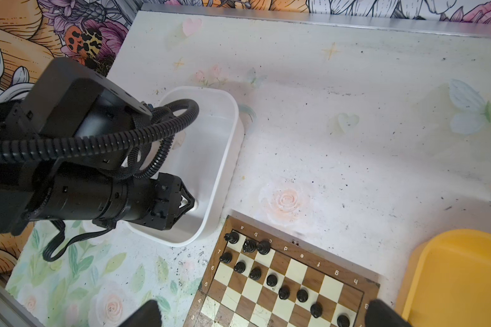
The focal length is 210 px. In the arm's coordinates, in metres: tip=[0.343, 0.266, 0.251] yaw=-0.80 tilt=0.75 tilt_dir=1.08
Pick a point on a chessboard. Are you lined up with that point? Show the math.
Chessboard: pixel (278, 308)
Going straight down, the gripper lands at: (303, 265)
Error right in the image ≈ -0.038 m
Error up in the image ≈ -0.055 m
Image right, in the arm's axes = (cos(yaw), sin(yaw)) = (cos(-0.80), sin(-0.80)) = (0.697, -0.717)
Image up, in the arm's axes = (-sin(yaw), cos(yaw)) = (0.717, 0.697)
Move = error right · image right + error up · image up = -0.038 · (0.697, -0.717) + (-0.055) · (0.717, 0.697) = (-0.066, -0.011) m
New position = tip + move = (0.343, 0.266) + (-0.066, -0.011) = (0.277, 0.255) m
Distance to move = √((-0.066)² + (-0.011)²) = 0.067 m
Lined up (within 0.02 m)? 0.067 ≥ 0.02, so no
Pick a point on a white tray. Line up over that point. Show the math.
White tray: pixel (203, 160)
Going straight down, the gripper lands at: (303, 265)
Error right in the image ≈ -0.182 m
Error up in the image ≈ 0.173 m
Image right, in the arm's axes = (cos(yaw), sin(yaw)) = (cos(-0.80), sin(-0.80)) = (0.697, -0.717)
Image up, in the arm's axes = (-sin(yaw), cos(yaw)) = (0.717, 0.697)
Move = error right · image right + error up · image up = -0.182 · (0.697, -0.717) + 0.173 · (0.717, 0.697) = (-0.003, 0.251) m
New position = tip + move = (0.343, 0.266) + (-0.003, 0.251) = (0.340, 0.517) m
Distance to move = √((-0.003)² + 0.251²) = 0.251 m
Lined up before moving (within 0.02 m)? 0.251 ≥ 0.02, so no
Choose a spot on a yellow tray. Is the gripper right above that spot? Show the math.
Yellow tray: pixel (483, 297)
Going straight down, the gripper lands at: (303, 265)
Error right in the image ≈ 0.215 m
Error up in the image ≈ -0.030 m
Image right, in the arm's axes = (cos(yaw), sin(yaw)) = (cos(-0.80), sin(-0.80)) = (0.697, -0.717)
Image up, in the arm's axes = (-sin(yaw), cos(yaw)) = (0.717, 0.697)
Move = error right · image right + error up · image up = 0.215 · (0.697, -0.717) + (-0.030) · (0.717, 0.697) = (0.128, -0.175) m
New position = tip + move = (0.343, 0.266) + (0.128, -0.175) = (0.471, 0.091) m
Distance to move = √(0.128² + (-0.175)²) = 0.217 m
Lined up (within 0.02 m)? 0.217 ≥ 0.02, so no
